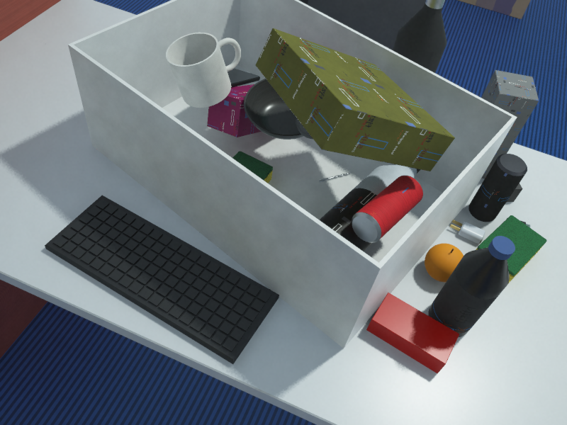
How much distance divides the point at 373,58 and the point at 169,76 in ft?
1.323

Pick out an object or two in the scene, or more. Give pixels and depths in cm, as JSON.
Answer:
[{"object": "bottle", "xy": [473, 286], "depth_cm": 70.9}, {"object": "box", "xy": [351, 104], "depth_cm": 66.4}]

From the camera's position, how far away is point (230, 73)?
104.0cm

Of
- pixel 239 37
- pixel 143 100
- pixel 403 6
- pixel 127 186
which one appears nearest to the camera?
pixel 143 100

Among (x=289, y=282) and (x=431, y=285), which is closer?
(x=289, y=282)

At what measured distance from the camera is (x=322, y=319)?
0.775m

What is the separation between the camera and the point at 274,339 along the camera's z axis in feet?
2.552

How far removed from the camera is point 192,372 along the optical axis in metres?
1.648

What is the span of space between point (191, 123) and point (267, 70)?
0.311m

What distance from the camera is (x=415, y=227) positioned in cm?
65.8

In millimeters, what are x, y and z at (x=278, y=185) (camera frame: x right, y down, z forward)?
(-9, -50, 972)

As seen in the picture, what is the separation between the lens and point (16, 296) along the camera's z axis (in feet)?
5.159

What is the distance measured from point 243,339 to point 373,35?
7.917ft

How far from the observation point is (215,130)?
1048 mm

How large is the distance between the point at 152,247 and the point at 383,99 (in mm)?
429

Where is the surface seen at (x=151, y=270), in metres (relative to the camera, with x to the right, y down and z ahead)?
(-0.206, 0.091, 0.810)

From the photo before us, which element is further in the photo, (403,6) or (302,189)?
(403,6)

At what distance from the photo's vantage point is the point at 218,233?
2.762 feet
